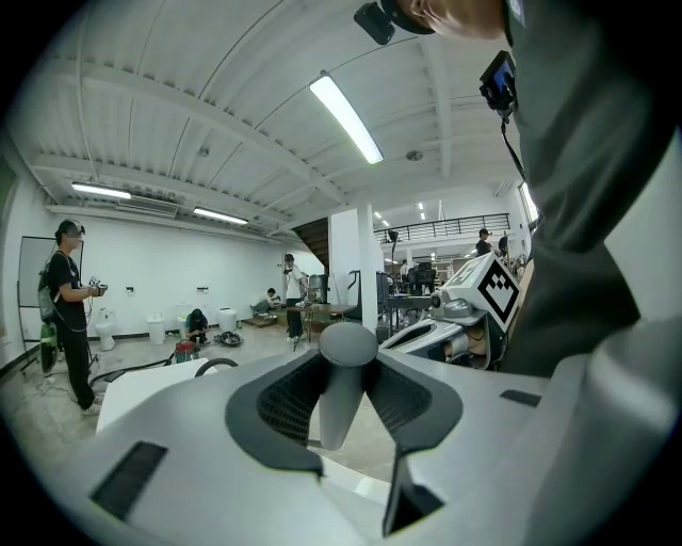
the spot at (x=423, y=304) z-depth - 2.12 m
shallower of the spot at (x=348, y=123) and the spot at (x=261, y=314) - the spot at (x=348, y=123)
d_depth(the spot at (x=269, y=221), the spot at (x=366, y=250)) - 1.21 m
measured depth of the spot at (x=213, y=349) - 2.31 m
